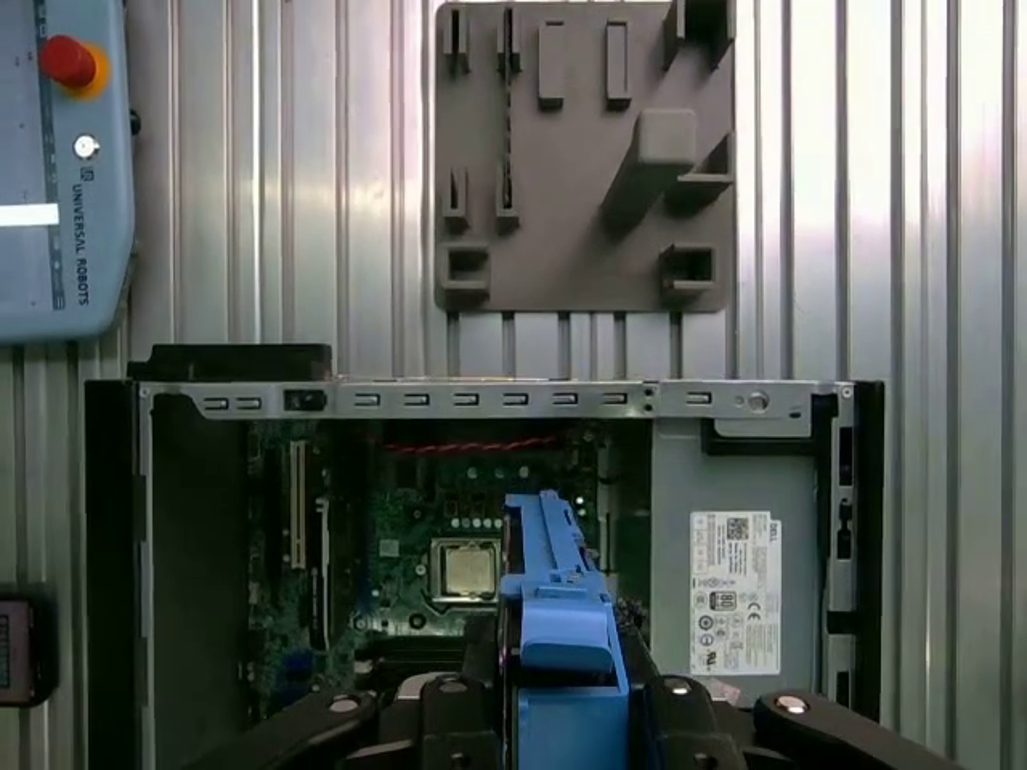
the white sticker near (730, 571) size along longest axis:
77 mm
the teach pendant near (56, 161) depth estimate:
414 mm
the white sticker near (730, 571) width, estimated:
42 mm
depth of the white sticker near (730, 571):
297 mm
